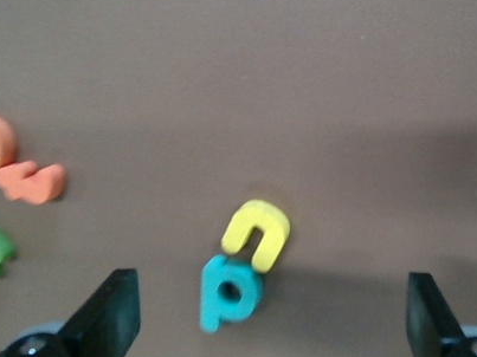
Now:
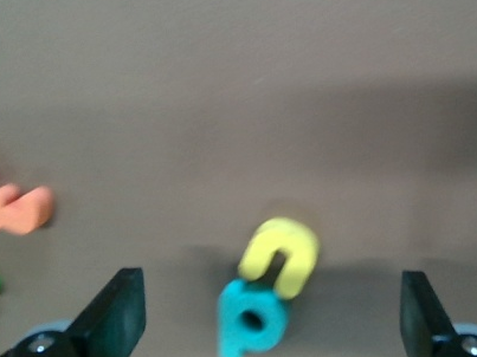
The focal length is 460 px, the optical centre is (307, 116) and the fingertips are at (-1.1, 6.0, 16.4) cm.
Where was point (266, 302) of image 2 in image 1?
[243, 275]
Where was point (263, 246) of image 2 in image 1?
[242, 223]
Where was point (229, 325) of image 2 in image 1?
[210, 295]
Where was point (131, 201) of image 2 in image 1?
[133, 181]
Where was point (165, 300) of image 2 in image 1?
[157, 272]
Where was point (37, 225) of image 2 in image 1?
[50, 197]
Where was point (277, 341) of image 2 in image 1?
[251, 311]
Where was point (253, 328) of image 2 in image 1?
[231, 298]
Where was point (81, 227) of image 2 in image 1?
[87, 202]
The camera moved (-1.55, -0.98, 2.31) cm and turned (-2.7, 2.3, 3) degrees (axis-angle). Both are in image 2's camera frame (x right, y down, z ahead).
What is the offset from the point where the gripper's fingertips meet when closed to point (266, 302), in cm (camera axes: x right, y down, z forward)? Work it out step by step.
Same point in image 1: (243, 275)
Lens distortion: small
Corrected for the turn = (243, 275) rotated by (2.7, -2.3, -3) degrees = (233, 256)
Shift in y = 256 - 302 = -46 px
Pixels from centre = 256 - 116 = 140 px
Depth = (focal length · move down - pixels from centre · move ahead) / shift = (460 · (-0.98) - 140 · 2.31) / (-46) = (-450.8 - 323.4) / (-46) = -774.2 / (-46) = 16.8 cm
Right of the camera = (x - centre x) · depth / focal length = (266 - 307) · 16.8 / 460 = -1.5 cm
Down from the camera = (y - centre y) · depth / focal length = (302 - 116) · 16.8 / 460 = 6.8 cm
Offset = (right, down, depth) - fingertips = (-1.5, 6.8, 16.8) - (-1.1, 6.0, 16.4) = (-0.4, 0.8, 0.4) cm
Between the fingers? yes
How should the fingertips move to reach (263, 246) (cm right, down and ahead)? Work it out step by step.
Same point in image 1: (242, 223)
Lens distortion: small
Corrected for the turn = (242, 223) rotated by (2.7, -2.3, -3) degrees = (229, 205)
Shift in y = 205 - 246 = -41 px
Pixels from centre = 205 - 116 = 89 px
Depth = (focal length · move down - pixels from centre · move ahead) / shift = (460 · (-0.98) - 89 · 2.31) / (-41) = (-450.8 - 205.59) / (-41) = -656.39 / (-41) = 16.0 cm
Right of the camera = (x - centre x) · depth / focal length = (263 - 307) · 16.0 / 460 = -1.5 cm
Down from the camera = (y - centre y) · depth / focal length = (246 - 116) · 16.0 / 460 = 4.5 cm
Offset = (right, down, depth) - fingertips = (-1.5, 4.5, 16.0) - (-1.1, 6.0, 16.4) = (-0.4, -1.5, -0.4) cm
Between the fingers? maybe
